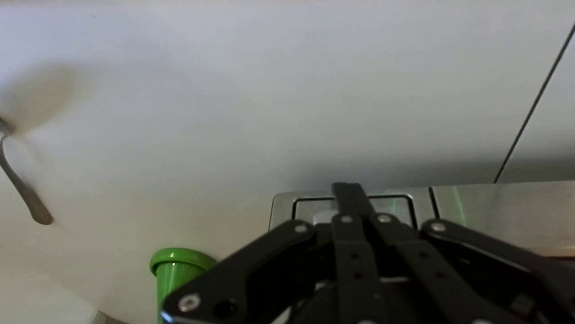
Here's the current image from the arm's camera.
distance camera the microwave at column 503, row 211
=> 16.4 cm
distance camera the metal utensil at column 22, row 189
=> 26.7 cm
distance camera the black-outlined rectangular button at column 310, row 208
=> 18.5 cm
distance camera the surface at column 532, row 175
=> 20.4 cm
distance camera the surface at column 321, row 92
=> 17.3 cm
